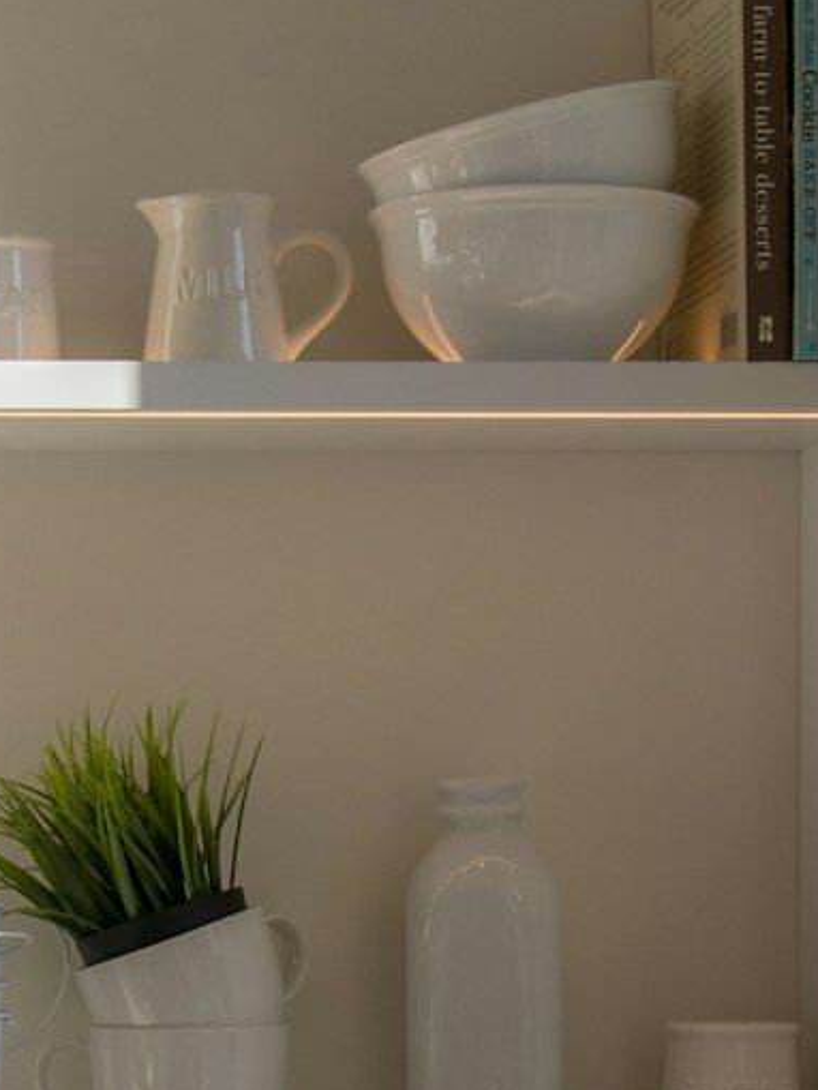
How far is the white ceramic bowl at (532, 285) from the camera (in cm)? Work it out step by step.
Opposite edges: (382, 275), (683, 275)
Actual size ≈ 15.4 cm
Size in the image = 683 − 382 = 301 px
Focal length ≈ 2830 px
Depth = focal length × actual size / size in the image = 2830 × 15.4 / 301 = 144.8 cm
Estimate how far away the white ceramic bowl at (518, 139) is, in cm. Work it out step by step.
Opposite edges: (361, 166), (678, 149)
Actual size ≈ 16.2 cm
Size in the image = √((678 − 361)² + (166 − 149)²) = 317 px
Depth = focal length × actual size / size in the image = 2830 × 16.2 / 317 = 144.6 cm
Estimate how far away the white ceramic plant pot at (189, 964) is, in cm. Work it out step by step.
Opposite edges: (76, 973), (301, 966)
Actual size ≈ 11.7 cm
Size in the image = √((301 − 76)² + (973 − 966)²) = 225 px
Depth = focal length × actual size / size in the image = 2830 × 11.7 / 225 = 147.2 cm
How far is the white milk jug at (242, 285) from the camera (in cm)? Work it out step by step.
Opposite edges: (152, 278), (353, 278)
Actual size ≈ 10.5 cm
Size in the image = 353 − 152 = 201 px
Depth = focal length × actual size / size in the image = 2830 × 10.5 / 201 = 147.8 cm
